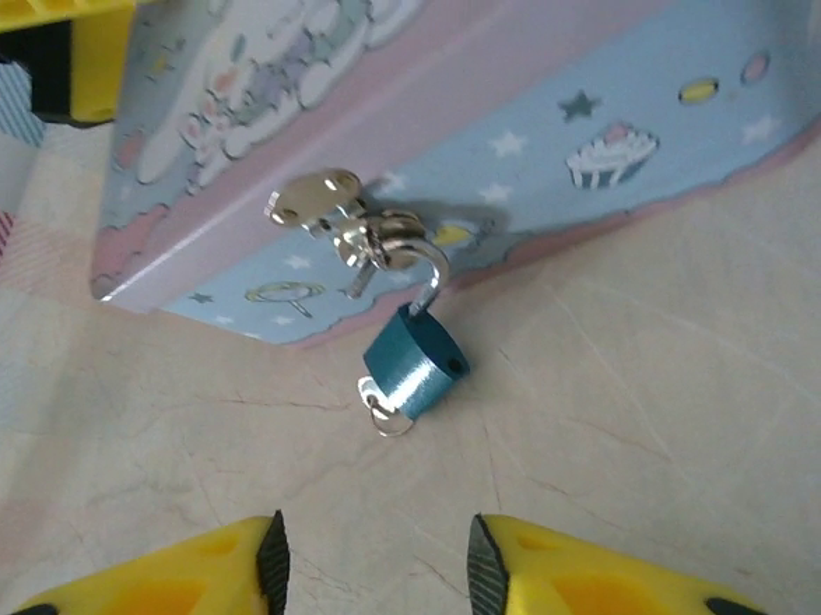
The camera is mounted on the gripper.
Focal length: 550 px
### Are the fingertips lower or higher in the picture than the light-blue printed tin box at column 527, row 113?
Lower

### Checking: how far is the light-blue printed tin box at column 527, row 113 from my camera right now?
9.7 cm

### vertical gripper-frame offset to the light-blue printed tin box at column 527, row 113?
6.5 cm up

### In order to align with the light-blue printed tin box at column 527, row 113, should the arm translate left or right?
Right

